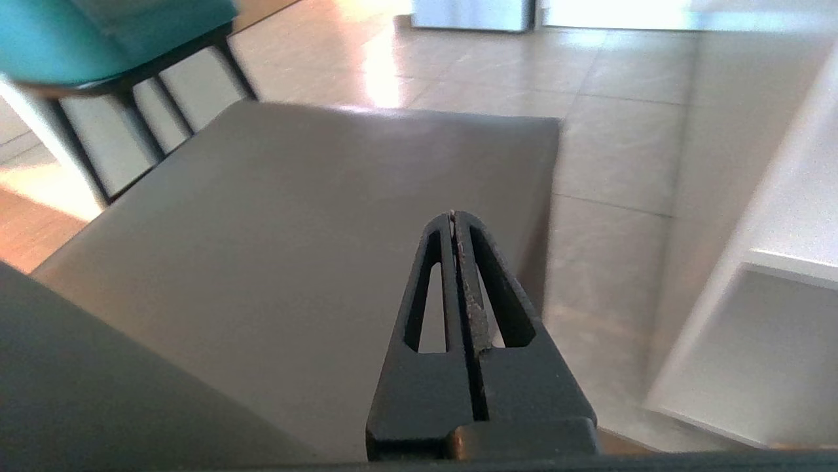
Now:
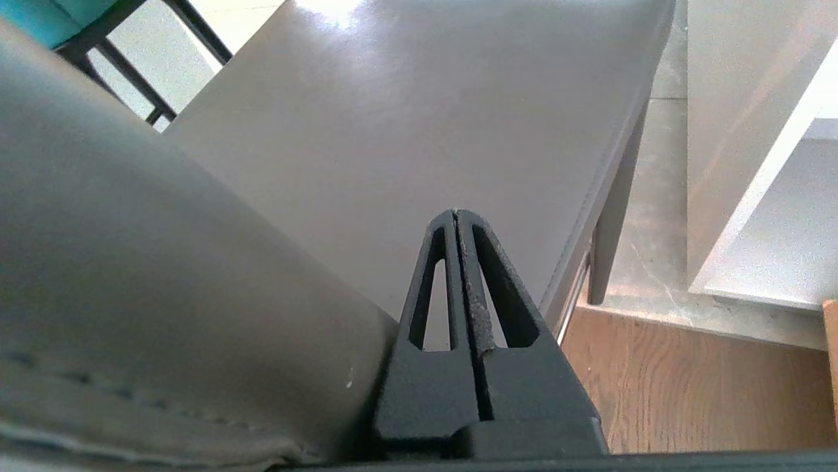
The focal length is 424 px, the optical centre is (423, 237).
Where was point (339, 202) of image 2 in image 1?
[291, 254]
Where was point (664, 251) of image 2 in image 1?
[632, 362]
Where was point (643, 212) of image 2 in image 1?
[618, 320]
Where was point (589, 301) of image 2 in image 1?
hidden
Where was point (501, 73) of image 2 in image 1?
[458, 170]
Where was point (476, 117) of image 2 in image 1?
[426, 204]
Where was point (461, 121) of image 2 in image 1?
[413, 205]
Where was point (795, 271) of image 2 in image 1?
[749, 405]
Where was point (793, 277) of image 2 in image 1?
[746, 411]
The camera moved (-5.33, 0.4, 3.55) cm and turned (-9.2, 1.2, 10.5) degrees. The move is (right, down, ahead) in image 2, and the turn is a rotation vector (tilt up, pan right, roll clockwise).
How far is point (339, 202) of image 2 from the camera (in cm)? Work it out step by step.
Match in image 1: (291, 254)
Lens distortion: small
Without the rotation = (291, 254) rotated by (9.2, -1.2, -10.5) degrees = (280, 211)
Parallax in x = 280 - 339 = -59 px
Pixels from centre = 280 - 423 = -143 px
Depth = (focal length * move right - pixels from centre * move ahead) / parallax = (424 * (-5.33) - (-143) * 3.55) / (-59) = (-2259.92 - (-507.65)) / (-59) = -1752.27 / (-59) = 29.7 cm
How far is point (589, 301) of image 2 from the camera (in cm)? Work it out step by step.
Match in image 1: hidden, so can't triangulate
Depth by eye ≈ 77.0 cm
